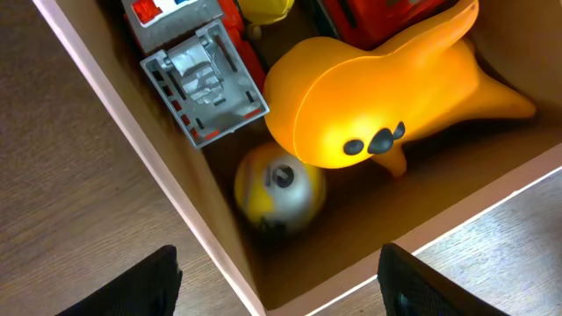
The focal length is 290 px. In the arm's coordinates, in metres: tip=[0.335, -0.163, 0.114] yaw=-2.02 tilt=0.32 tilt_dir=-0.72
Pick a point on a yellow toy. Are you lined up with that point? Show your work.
Yellow toy: pixel (279, 187)
Spot straight below the gripper: (269, 198)
Gap right in the picture ≈ 0.007 m
Gap up in the picture ≈ 0.007 m
Picture right, in the arm's axes = (cos(yaw), sin(yaw)) = (cos(-2.02), sin(-2.02)) = (-0.434, -0.901)
Picture up, in the arm's axes = (-sin(yaw), cos(yaw)) = (0.901, -0.434)
Move = gap right × picture right + gap up × picture up = 0.007 × (-0.434, -0.901) + 0.007 × (0.901, -0.434) = (0.003, -0.009) m
New position = tip + move = (0.335, -0.163) + (0.003, -0.009) = (0.338, -0.172) m
Distance to move = √(0.003² + (-0.009)²) = 0.009 m
Lined up (within 0.02 m)? 0.009 < 0.02, so yes
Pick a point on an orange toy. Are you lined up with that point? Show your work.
Orange toy: pixel (357, 101)
Spot straight below the gripper: (269, 198)
Gap right in the picture ≈ 0.036 m
Gap up in the picture ≈ 0.054 m
Picture right, in the arm's axes = (cos(yaw), sin(yaw)) = (cos(-2.02), sin(-2.02)) = (-0.434, -0.901)
Picture up, in the arm's axes = (-sin(yaw), cos(yaw)) = (0.901, -0.434)
Move = gap right × picture right + gap up × picture up = 0.036 × (-0.434, -0.901) + 0.054 × (0.901, -0.434) = (0.033, -0.056) m
New position = tip + move = (0.335, -0.163) + (0.033, -0.056) = (0.368, -0.219) m
Distance to move = √(0.033² + (-0.056)²) = 0.065 m
Lined up (within 0.02 m)? 0.065 ≥ 0.02, so no
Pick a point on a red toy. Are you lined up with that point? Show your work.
Red toy: pixel (370, 20)
Spot straight below the gripper: (269, 198)
Gap right in the picture ≈ 0.055 m
Gap up in the picture ≈ 0.099 m
Picture right, in the arm's axes = (cos(yaw), sin(yaw)) = (cos(-2.02), sin(-2.02)) = (-0.434, -0.901)
Picture up, in the arm's axes = (-sin(yaw), cos(yaw)) = (0.901, -0.434)
Move = gap right × picture right + gap up × picture up = 0.055 × (-0.434, -0.901) + 0.099 × (0.901, -0.434) = (0.065, -0.093) m
New position = tip + move = (0.335, -0.163) + (0.065, -0.093) = (0.400, -0.256) m
Distance to move = √(0.065² + (-0.093)²) = 0.113 m
Lined up (within 0.02 m)? 0.113 ≥ 0.02, so no
